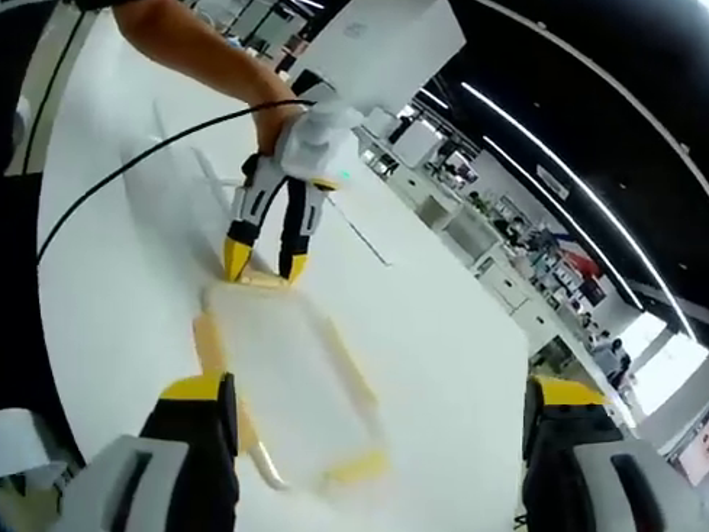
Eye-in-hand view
Operator: The surface at column 483, row 99 is how far from the camera (metres)? Return JSON.
Robot: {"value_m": 4.37}
Operator: Which one is more distant from the lens: the surface at column 558, row 152 or the surface at column 190, row 163? Return JSON.
Robot: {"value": "surface at column 558, row 152"}
Operator: how far the surface at column 470, row 148 from the surface at column 483, row 99
Give it in metres. Return JSON.
Robot: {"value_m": 0.99}
Operator: If you measured straight from the surface at column 558, row 152 to the surface at column 561, row 209 with a ruler, what would you get (metres)? Return JSON.
Robot: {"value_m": 0.90}
Operator: From where the camera stands, is the surface at column 161, row 274 or the surface at column 561, row 209 closer? Return JSON.
Robot: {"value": "surface at column 161, row 274"}
Operator: Give me the depth of the surface at column 628, row 200. Give it in metres. Return JSON.
Robot: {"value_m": 2.83}
Operator: Looking at this photo, what's the depth of the surface at column 470, row 148 (metres)? Return JSON.
Robot: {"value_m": 4.52}
